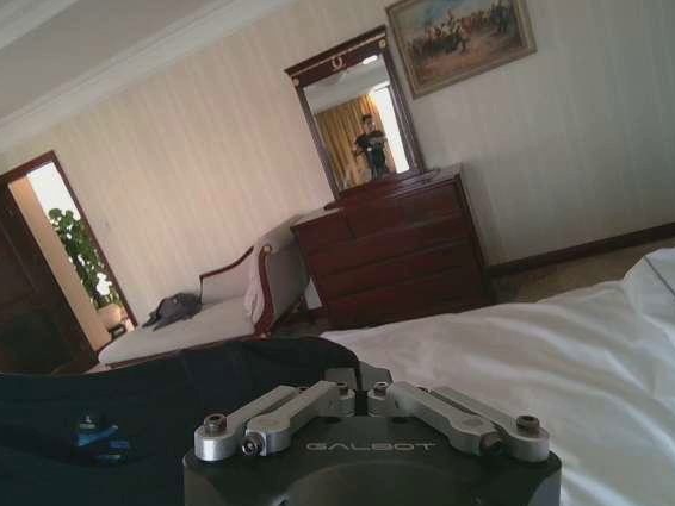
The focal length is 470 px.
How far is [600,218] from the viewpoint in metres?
3.12

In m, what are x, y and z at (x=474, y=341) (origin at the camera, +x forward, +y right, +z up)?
(1.346, 0.395, -0.256)

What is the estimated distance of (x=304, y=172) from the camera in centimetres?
355.6

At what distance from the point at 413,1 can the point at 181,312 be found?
111.80 inches

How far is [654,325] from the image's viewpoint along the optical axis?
102.9 centimetres

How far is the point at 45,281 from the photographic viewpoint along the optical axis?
184.87 inches

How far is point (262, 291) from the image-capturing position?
10.131 feet

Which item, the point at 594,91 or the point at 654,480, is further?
the point at 594,91

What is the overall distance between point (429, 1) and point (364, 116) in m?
0.80

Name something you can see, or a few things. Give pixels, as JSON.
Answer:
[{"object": "T-shirt", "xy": [88, 450]}]

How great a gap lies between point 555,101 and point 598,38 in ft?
1.32

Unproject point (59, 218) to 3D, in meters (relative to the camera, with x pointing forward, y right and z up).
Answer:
(4.692, -2.825, 0.350)

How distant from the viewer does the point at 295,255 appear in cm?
336.8

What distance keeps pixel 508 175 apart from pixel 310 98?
146.7 cm

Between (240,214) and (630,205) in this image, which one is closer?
(630,205)

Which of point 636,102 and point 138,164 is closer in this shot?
point 636,102

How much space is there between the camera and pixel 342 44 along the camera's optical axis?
313.5 centimetres

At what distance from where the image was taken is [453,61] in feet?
10.03
